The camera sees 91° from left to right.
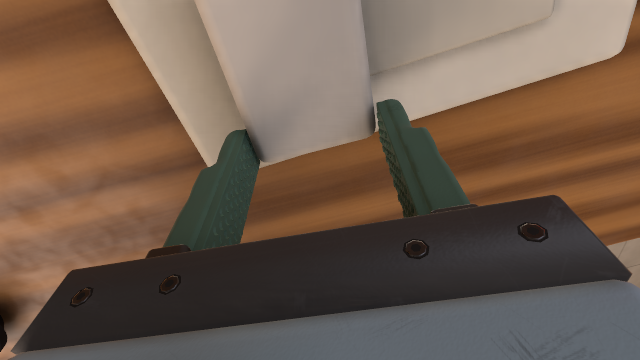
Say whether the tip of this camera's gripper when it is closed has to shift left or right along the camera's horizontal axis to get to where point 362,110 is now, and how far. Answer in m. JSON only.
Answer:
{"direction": "right", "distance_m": 0.022}

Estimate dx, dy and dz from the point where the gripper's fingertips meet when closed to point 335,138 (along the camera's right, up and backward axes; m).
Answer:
(0.010, -0.003, 0.004)

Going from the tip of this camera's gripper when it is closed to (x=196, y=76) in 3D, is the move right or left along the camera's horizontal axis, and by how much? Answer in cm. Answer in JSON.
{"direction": "left", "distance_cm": 6.3}

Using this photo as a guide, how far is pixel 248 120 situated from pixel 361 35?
0.191 feet

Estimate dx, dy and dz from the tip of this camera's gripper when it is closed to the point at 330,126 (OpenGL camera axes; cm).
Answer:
(0.7, 0.2, 0.8)

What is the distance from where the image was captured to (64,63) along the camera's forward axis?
7.15 inches

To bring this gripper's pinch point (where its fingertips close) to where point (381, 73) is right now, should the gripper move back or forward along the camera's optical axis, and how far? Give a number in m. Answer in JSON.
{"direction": "forward", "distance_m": 0.027}

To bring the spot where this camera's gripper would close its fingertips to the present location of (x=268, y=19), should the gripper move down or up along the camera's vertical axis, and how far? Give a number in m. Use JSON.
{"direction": "up", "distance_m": 0.036}

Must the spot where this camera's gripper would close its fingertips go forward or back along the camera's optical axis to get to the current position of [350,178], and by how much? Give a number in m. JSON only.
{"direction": "forward", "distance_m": 0.104}

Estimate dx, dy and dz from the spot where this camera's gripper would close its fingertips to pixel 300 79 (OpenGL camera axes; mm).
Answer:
(-5, 19, 22)

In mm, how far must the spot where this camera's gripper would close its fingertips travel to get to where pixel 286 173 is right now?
98

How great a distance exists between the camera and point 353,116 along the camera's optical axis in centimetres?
14.2

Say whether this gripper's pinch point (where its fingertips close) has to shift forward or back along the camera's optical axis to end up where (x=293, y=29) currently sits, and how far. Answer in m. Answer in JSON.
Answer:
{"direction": "back", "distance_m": 0.033}

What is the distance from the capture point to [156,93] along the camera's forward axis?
19.8 cm

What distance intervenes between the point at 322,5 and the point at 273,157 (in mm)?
67

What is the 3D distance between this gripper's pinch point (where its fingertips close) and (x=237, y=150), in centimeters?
3.8

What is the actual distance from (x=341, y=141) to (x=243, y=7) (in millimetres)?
68

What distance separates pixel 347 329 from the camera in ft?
0.16

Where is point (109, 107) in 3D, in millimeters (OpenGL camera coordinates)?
(-133, 46, -199)

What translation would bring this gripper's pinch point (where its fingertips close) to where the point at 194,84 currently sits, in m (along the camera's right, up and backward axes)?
(-0.065, 0.029, -0.017)
